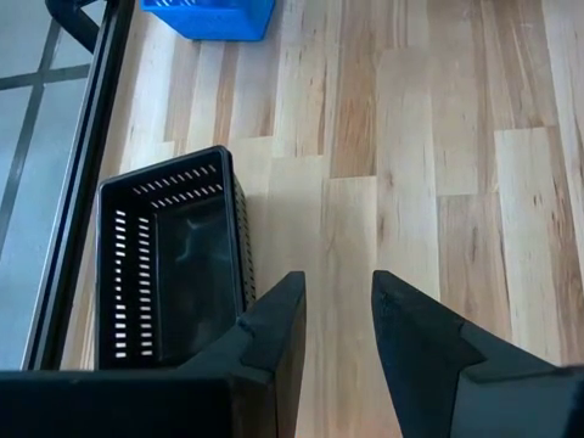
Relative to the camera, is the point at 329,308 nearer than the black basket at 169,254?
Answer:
Yes
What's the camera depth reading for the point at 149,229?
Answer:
~33.7 cm
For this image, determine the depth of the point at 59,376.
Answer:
~3.6 cm
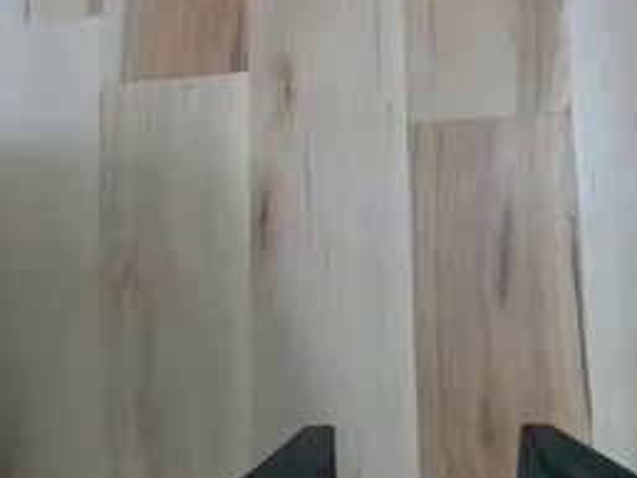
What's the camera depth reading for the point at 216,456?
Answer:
~20.7 cm
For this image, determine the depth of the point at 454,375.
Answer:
~20.0 cm
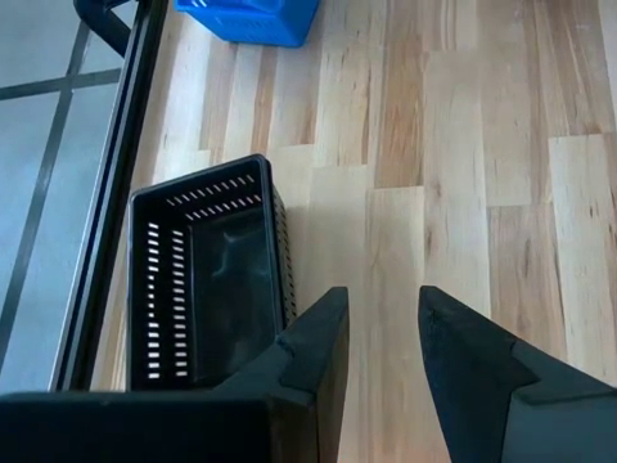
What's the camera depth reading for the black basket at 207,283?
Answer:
~33.3 cm
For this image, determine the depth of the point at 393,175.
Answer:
~30.8 cm
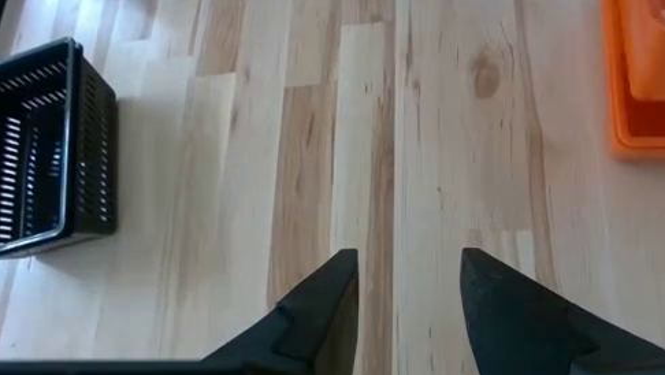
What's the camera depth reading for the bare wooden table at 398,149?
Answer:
~30.2 cm
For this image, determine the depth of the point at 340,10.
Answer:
~35.1 cm
